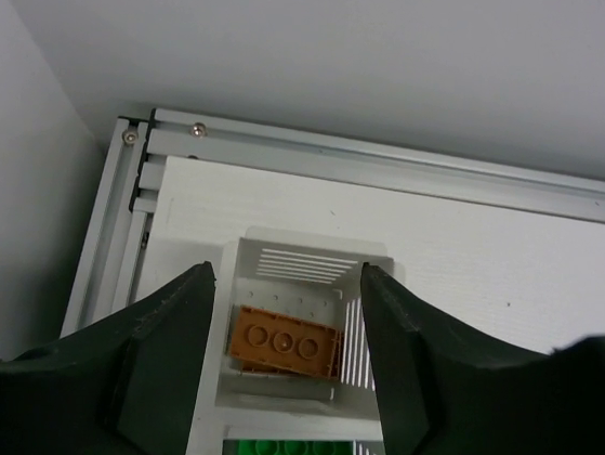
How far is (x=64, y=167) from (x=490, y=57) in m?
0.326

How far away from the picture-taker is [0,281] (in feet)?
0.932

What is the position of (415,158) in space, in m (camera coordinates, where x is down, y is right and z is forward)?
(-0.055, 0.090, 0.339)

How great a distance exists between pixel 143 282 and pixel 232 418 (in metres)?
0.144

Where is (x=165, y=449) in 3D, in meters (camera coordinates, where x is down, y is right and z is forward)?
(0.051, -0.032, 0.098)

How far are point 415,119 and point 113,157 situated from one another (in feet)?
0.777

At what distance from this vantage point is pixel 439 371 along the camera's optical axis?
0.067 m

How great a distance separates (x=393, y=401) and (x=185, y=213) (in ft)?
0.766

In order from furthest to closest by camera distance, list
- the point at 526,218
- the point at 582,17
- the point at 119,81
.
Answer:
the point at 526,218
the point at 119,81
the point at 582,17

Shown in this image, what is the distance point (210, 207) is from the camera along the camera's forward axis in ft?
1.007

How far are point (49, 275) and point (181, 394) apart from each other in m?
0.290

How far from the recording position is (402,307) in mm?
102

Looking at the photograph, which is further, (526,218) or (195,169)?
(526,218)

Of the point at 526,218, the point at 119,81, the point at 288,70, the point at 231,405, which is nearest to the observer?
the point at 231,405

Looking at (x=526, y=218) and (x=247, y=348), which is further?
(x=526, y=218)

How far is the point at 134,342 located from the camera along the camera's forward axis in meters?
0.082

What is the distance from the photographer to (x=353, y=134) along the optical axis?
0.350 metres

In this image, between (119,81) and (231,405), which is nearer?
(231,405)

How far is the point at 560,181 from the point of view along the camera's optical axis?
0.355 metres

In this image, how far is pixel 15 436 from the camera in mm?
53

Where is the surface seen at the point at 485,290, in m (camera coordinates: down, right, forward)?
(0.048, 0.139, 0.320)

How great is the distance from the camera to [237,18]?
244 millimetres

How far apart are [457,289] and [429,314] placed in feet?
0.785
